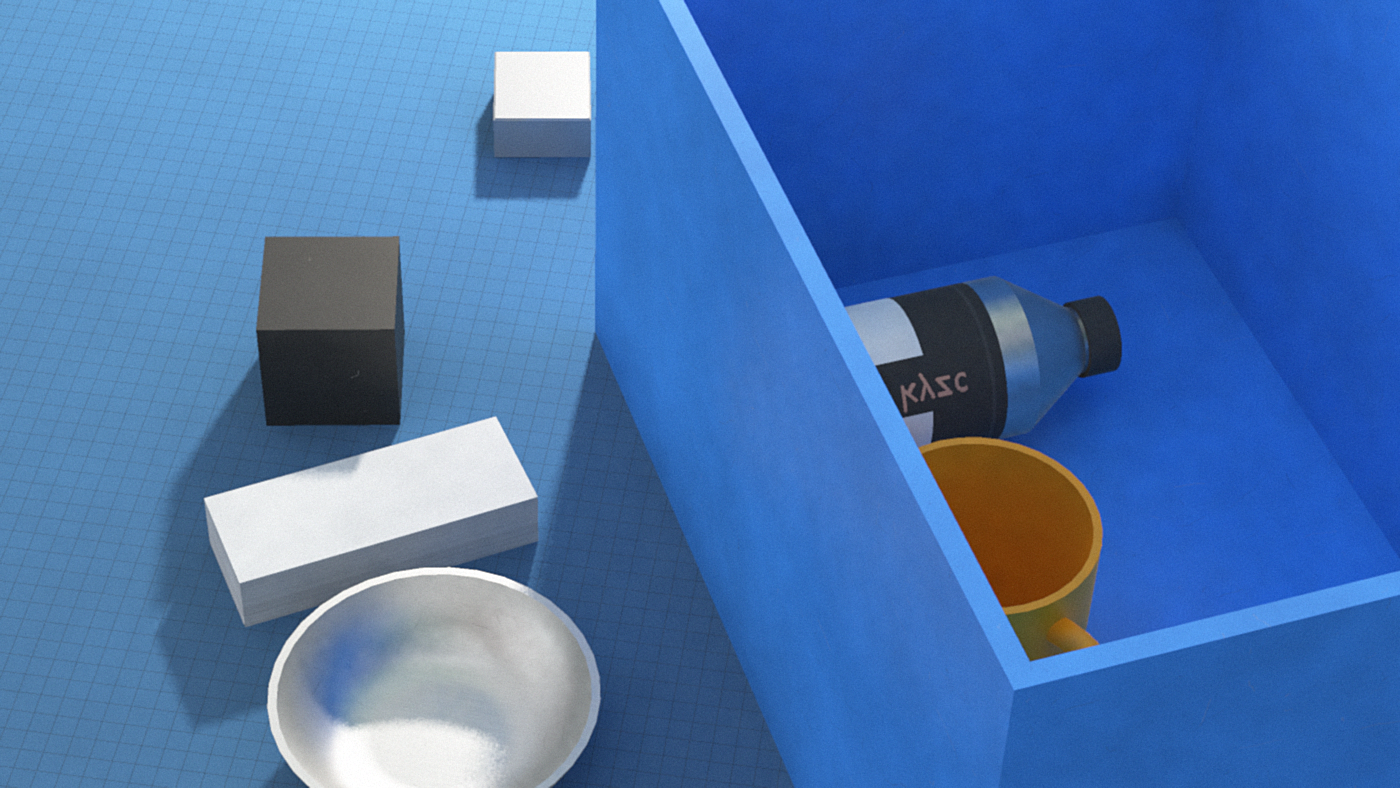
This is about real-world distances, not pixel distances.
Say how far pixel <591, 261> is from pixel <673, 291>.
17.2 centimetres

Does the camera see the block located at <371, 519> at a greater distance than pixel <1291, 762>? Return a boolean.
True

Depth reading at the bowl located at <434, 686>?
107.1 centimetres

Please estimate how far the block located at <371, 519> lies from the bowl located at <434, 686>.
7.0 centimetres

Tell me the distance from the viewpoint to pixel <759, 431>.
99.5 centimetres

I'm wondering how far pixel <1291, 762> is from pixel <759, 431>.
21.8 centimetres

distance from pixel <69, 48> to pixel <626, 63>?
36.2 centimetres

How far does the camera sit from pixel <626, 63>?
106.4 centimetres

